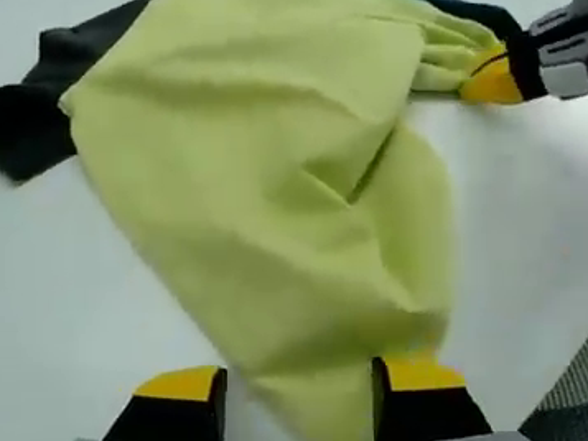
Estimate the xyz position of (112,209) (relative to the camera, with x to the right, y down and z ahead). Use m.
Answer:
(-0.090, -0.005, 0.158)

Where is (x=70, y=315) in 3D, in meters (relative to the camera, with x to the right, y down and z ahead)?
(-0.101, 0.044, 0.131)

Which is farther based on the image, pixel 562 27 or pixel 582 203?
pixel 582 203

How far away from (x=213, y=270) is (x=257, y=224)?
2.7cm

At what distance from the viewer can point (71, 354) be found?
4.80 inches

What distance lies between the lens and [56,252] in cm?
14.6

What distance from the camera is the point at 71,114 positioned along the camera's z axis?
0.177m

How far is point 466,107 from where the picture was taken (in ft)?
0.710

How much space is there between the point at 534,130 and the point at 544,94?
55mm

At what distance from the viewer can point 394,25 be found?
0.208m

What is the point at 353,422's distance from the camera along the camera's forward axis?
11.6 centimetres

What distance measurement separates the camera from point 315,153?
15.7cm

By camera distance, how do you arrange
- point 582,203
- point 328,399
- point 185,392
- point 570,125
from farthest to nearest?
point 570,125, point 582,203, point 328,399, point 185,392

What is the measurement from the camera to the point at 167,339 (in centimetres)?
13.1

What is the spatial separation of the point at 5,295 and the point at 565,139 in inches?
15.33

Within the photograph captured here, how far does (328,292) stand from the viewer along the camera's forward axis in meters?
0.135

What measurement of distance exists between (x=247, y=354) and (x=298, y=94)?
126mm

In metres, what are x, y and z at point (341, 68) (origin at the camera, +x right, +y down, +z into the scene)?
(0.027, -0.085, 0.182)

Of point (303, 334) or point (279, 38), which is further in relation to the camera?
point (279, 38)

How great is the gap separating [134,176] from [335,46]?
13.6 cm

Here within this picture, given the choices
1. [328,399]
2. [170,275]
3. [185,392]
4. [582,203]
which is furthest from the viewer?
[582,203]

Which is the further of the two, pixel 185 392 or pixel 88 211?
pixel 88 211

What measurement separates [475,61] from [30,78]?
35.0 cm
